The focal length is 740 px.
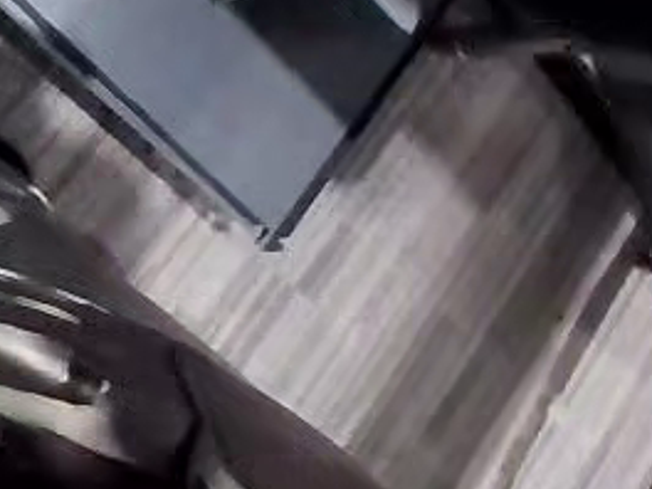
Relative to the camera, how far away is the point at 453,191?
32.95 inches

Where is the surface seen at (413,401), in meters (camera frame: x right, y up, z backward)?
(0.088, -0.163, -0.845)

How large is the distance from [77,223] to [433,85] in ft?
1.32

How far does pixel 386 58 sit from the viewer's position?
0.58 m

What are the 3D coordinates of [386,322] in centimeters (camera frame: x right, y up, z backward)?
(6.0, -7.9, -81.3)

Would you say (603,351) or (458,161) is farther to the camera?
(603,351)

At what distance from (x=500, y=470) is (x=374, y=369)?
218 mm

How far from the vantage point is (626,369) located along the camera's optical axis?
101.4cm

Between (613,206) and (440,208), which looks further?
(613,206)

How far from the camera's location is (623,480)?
3.398 feet

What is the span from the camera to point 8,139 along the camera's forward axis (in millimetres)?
576

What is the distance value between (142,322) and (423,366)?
69.3 cm

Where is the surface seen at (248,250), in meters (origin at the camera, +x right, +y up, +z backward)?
(-0.074, -0.006, -0.714)

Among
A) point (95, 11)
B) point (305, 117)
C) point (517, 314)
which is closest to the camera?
point (95, 11)

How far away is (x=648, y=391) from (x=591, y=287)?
17.2 cm

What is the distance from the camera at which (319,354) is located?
77.3cm

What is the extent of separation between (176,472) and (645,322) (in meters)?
0.98

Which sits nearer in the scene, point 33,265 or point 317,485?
point 317,485

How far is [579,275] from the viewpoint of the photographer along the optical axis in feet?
3.12

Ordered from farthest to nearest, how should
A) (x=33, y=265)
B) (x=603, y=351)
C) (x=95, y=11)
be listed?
(x=603, y=351)
(x=95, y=11)
(x=33, y=265)

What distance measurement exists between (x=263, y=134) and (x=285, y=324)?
26.2 centimetres

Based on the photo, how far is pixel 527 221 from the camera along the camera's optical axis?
2.946 feet

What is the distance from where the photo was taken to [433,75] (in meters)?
0.80
